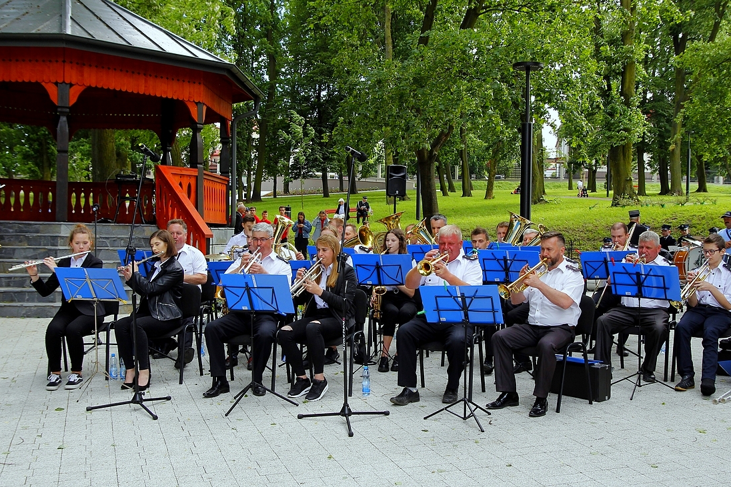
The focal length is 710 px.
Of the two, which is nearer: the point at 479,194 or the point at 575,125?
the point at 575,125

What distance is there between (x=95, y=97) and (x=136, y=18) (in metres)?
3.58

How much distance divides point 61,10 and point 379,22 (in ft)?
78.9

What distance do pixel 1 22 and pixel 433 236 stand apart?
978cm

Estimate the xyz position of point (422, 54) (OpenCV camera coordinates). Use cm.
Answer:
(184, -608, 2294)

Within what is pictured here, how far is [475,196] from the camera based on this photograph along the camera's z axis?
48580 millimetres

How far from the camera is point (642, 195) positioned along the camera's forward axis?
33.4 metres

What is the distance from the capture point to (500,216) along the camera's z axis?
30396mm

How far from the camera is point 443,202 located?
41.0 meters

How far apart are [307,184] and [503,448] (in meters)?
67.9

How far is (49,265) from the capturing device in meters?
7.92

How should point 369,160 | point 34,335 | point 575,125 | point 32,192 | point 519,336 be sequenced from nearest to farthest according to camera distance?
point 519,336 → point 34,335 → point 32,192 → point 575,125 → point 369,160

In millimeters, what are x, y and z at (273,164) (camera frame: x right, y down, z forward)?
(-6486, -5578, 50451)

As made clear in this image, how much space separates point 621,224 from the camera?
10.5 m

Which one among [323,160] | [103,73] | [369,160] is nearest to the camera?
[103,73]

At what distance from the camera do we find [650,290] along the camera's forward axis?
8.14 metres

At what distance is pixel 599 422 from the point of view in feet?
22.3

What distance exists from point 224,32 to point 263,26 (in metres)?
8.83

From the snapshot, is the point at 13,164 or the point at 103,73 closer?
the point at 103,73

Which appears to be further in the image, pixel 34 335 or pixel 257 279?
pixel 34 335

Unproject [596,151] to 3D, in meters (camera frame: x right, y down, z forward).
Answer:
(8.94, -3.56, 27.34)

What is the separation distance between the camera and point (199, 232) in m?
14.1

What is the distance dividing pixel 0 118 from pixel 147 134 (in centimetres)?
770
